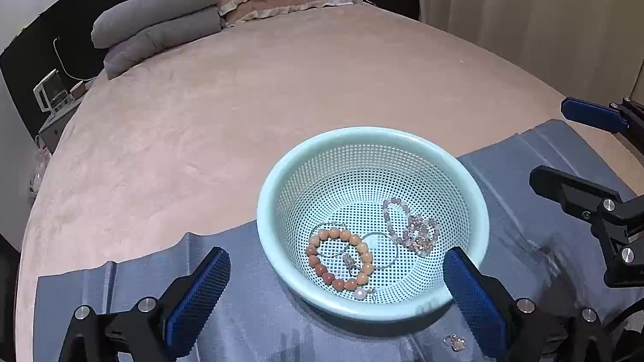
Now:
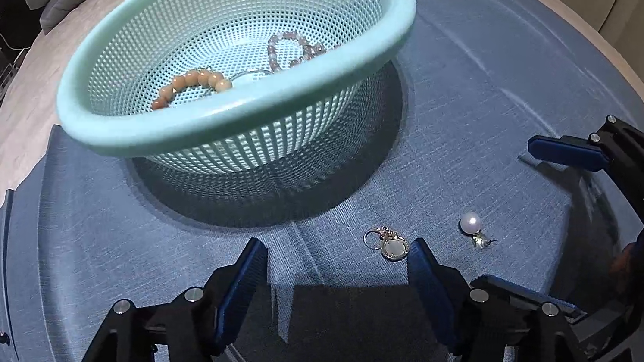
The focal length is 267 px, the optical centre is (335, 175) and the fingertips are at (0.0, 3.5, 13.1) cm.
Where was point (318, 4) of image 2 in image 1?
[415, 174]
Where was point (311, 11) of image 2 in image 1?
[408, 177]
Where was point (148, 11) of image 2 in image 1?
[306, 165]
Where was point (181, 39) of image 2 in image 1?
[316, 182]
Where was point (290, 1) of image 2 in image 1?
[395, 167]
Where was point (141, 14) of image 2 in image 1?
[302, 166]
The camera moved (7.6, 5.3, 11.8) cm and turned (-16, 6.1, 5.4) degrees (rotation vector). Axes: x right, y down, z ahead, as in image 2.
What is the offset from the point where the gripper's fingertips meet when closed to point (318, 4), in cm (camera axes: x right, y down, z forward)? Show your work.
In image 1: (415, 174)
Lens distortion: too large to triangulate
Depth by eye: about 17.7 cm
Right of the camera: about -1.3 cm
Down from the camera: about -13.4 cm
Offset = (right, down, depth) - fingertips = (-1.3, -13.4, 17.7) - (0.0, 3.5, 13.1) = (-1.3, -16.9, 4.6) cm
Between the fingers? no
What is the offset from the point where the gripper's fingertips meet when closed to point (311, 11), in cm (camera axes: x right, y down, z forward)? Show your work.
In image 1: (408, 177)
Lens distortion: too large to triangulate
Depth by eye: about 18.5 cm
Right of the camera: about -2.0 cm
Down from the camera: about -13.1 cm
Offset = (right, down, depth) - fingertips = (-2.0, -13.1, 18.5) - (0.0, 3.5, 13.1) = (-2.0, -16.6, 5.4) cm
Between the fingers? no
